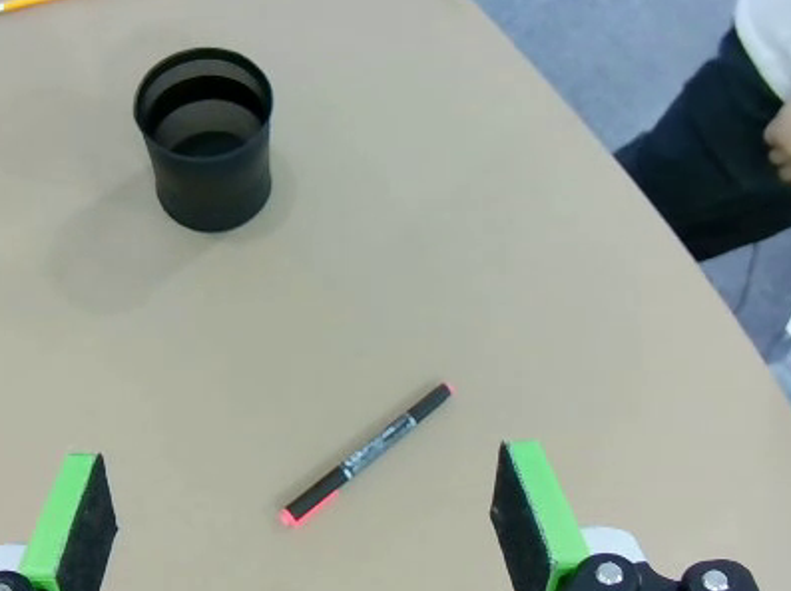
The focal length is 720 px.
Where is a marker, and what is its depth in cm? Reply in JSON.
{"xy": [323, 490], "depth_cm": 42.0}
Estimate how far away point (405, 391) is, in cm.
45.4
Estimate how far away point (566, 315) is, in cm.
47.7
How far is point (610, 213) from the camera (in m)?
0.51
